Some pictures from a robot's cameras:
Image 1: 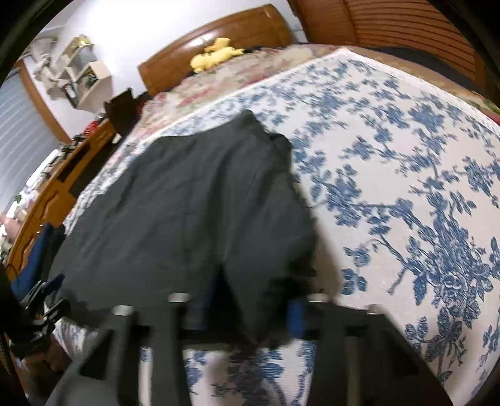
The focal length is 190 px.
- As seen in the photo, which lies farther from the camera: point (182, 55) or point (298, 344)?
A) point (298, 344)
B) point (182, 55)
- B) point (182, 55)
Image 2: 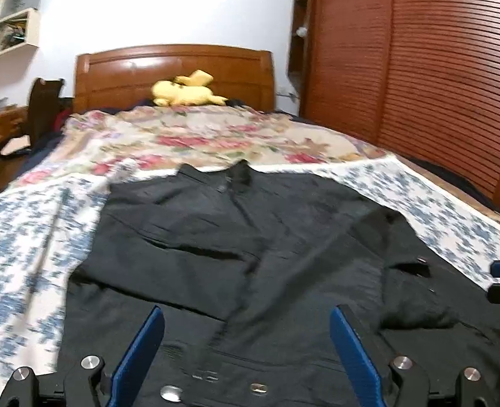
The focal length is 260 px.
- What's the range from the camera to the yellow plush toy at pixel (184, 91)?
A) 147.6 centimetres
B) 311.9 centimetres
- A) 147.6 centimetres
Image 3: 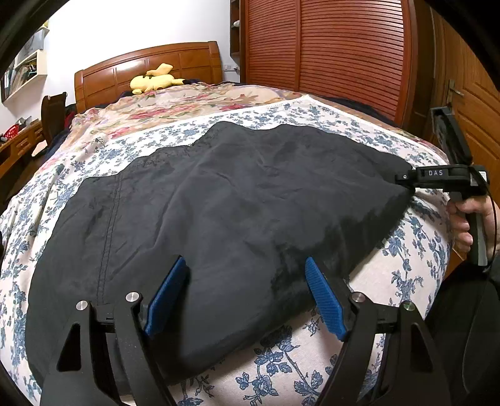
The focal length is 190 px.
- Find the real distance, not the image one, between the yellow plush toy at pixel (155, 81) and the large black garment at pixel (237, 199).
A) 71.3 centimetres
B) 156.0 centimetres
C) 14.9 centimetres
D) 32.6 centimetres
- B) 156.0 centimetres
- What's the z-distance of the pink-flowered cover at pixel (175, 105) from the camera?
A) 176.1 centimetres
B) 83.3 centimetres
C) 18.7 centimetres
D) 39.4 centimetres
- B) 83.3 centimetres
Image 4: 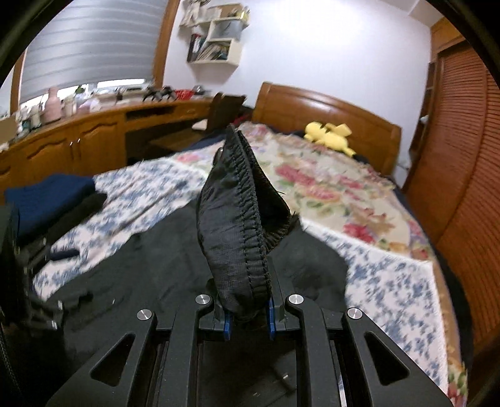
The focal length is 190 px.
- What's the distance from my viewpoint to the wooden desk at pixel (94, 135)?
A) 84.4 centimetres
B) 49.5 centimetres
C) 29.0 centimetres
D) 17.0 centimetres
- A) 84.4 centimetres
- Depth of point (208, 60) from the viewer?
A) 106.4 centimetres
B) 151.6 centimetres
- B) 151.6 centimetres
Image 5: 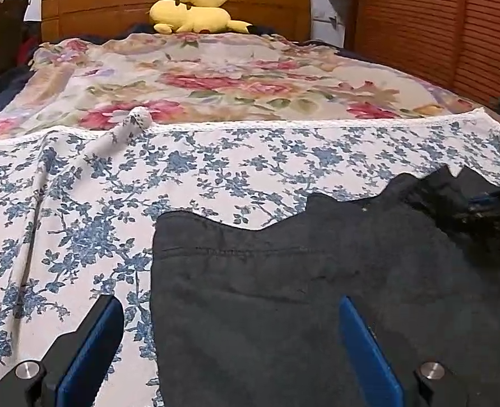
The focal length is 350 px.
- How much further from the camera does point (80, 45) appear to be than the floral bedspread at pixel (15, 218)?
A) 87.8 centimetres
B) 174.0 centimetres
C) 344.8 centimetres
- A) 87.8 centimetres
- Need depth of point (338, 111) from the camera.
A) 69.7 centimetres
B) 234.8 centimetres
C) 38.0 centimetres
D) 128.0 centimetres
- A) 69.7 centimetres
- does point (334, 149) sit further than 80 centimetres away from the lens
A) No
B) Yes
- A) No
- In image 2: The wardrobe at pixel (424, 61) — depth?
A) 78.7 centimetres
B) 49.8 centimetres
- A) 78.7 centimetres
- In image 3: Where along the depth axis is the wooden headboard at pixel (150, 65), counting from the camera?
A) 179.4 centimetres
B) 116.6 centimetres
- B) 116.6 centimetres
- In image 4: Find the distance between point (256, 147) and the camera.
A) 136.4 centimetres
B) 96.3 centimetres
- A) 136.4 centimetres
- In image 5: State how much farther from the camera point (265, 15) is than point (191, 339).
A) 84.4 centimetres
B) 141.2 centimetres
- B) 141.2 centimetres
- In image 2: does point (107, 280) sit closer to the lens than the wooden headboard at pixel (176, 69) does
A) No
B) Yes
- B) Yes
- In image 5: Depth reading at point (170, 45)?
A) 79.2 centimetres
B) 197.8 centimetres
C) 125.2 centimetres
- C) 125.2 centimetres
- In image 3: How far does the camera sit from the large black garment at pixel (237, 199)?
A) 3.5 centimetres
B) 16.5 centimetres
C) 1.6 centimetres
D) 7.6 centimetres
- B) 16.5 centimetres
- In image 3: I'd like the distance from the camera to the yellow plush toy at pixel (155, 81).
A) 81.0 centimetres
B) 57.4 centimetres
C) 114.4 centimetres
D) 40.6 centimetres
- C) 114.4 centimetres
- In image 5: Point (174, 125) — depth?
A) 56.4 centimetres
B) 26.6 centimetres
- A) 56.4 centimetres
